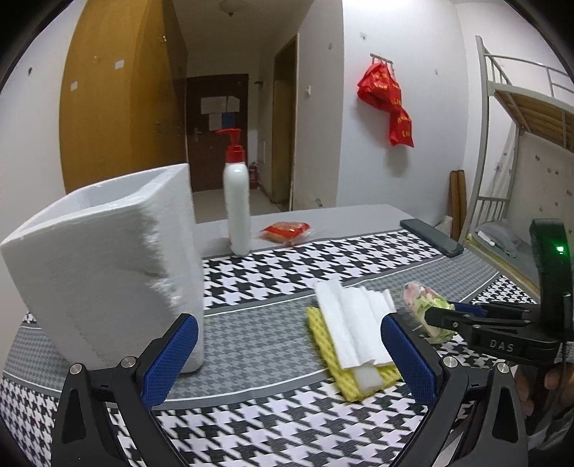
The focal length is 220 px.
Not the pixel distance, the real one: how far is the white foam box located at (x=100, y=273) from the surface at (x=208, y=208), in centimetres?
Around 290.4 centimetres
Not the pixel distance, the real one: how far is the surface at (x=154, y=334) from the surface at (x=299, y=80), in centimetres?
Around 216.8 centimetres
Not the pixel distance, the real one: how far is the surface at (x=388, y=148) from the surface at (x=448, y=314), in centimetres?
Around 153.4 centimetres
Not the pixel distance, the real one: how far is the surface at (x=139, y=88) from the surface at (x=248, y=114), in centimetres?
Around 262.4 centimetres
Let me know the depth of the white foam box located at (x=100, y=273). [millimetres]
Around 102 millimetres
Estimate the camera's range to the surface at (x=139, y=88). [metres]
Around 0.879 metres
